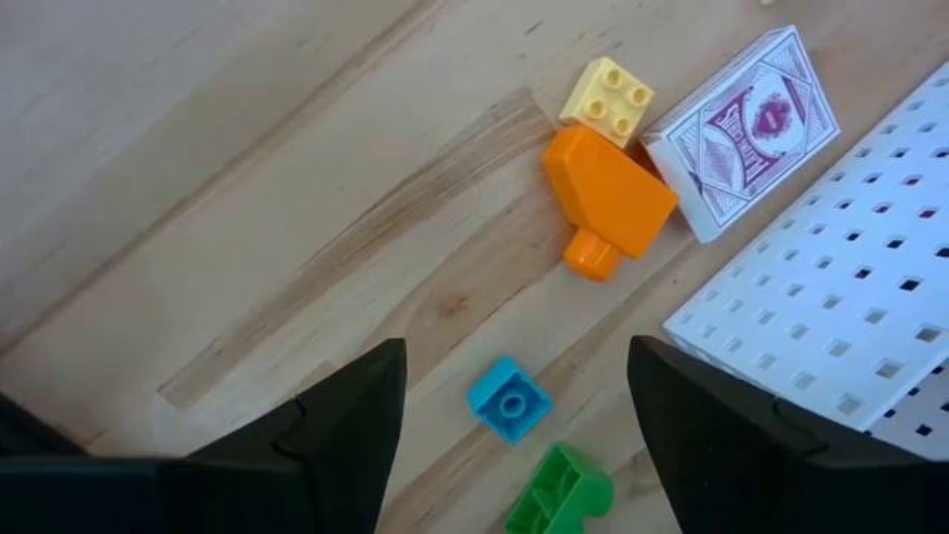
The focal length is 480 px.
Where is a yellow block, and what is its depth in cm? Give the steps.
Location: (607, 97)
Opposite edges: (577, 85), (640, 121)
Apparent span = √((640 − 577)² + (121 − 85)²) = 73 px
Physical span ≈ 3.5 cm
Distance from the camera = focal length × physical span / apparent span = 480 × 3.5 / 73 = 23.0 cm
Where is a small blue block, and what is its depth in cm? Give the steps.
Location: (509, 401)
Opposite edges: (482, 374), (533, 426)
Apparent span = √((533 − 482)² + (426 − 374)²) = 73 px
Physical span ≈ 3.8 cm
Distance from the camera = focal length × physical span / apparent span = 480 × 3.8 / 73 = 25.0 cm
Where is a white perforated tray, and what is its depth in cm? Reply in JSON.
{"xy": [831, 310], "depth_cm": 21.0}
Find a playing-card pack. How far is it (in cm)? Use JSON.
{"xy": [742, 126], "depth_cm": 24.5}
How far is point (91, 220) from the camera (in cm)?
21.1
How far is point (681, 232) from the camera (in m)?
0.272
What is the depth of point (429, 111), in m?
0.230
